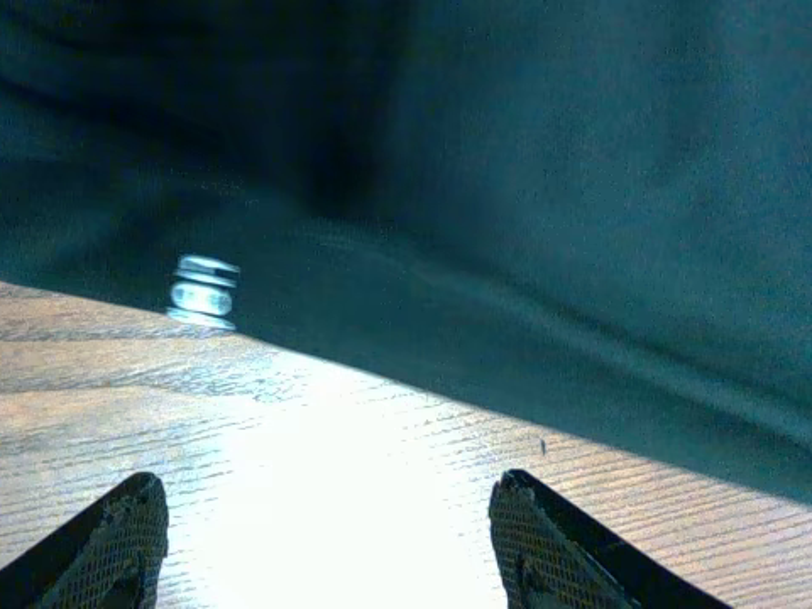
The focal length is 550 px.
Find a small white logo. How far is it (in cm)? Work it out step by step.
Location: (200, 295)
Edge pixels: (200, 323), (211, 259)
Apparent size = √((211 - 200)² + (323 - 259)²) = 65 px
Real size ≈ 1.9 cm
Depth = focal length · real size / apparent size = 550 · 1.9 / 65 = 16.1 cm
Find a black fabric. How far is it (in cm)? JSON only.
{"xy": [523, 193], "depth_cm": 17.1}
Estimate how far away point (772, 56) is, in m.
0.175
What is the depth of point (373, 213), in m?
0.166
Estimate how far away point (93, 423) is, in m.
0.166
